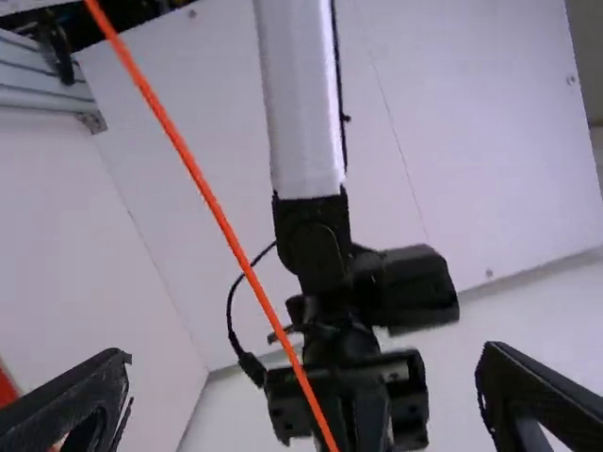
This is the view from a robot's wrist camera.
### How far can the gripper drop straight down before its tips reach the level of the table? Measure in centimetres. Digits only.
41.3

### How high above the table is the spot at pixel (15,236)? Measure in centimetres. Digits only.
0.0

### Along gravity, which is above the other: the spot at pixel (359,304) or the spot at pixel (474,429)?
spot at pixel (474,429)

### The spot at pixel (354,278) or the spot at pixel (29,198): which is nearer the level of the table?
spot at pixel (29,198)

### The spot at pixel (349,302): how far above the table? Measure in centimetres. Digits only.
41.9

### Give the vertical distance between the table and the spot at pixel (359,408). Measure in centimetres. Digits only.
41.0

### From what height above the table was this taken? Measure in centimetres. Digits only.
43.3

